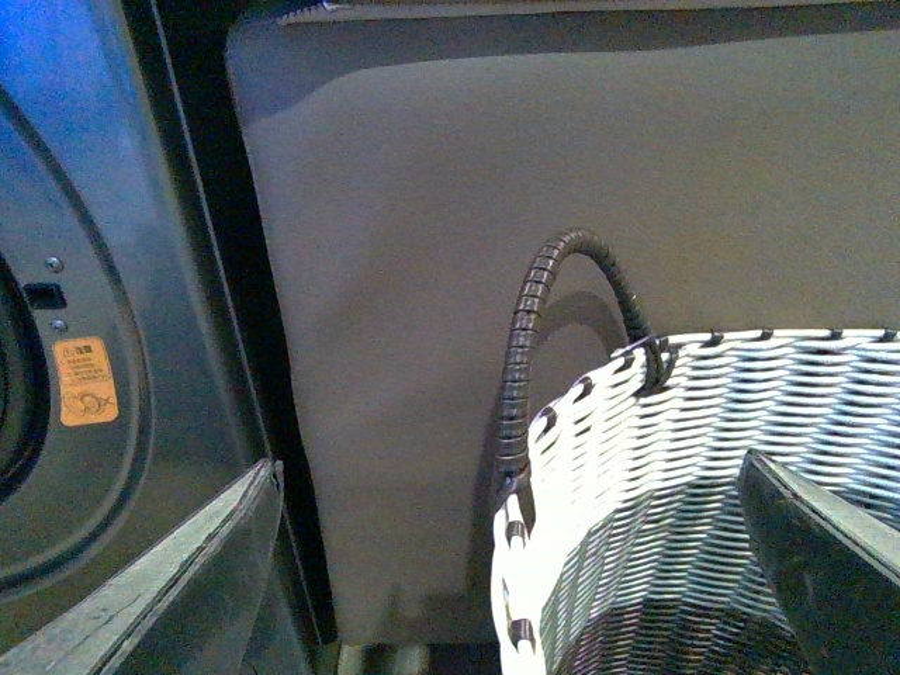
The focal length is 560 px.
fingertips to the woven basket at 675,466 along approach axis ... 7.9 inches
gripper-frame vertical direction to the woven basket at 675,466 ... down
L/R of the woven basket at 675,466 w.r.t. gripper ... right
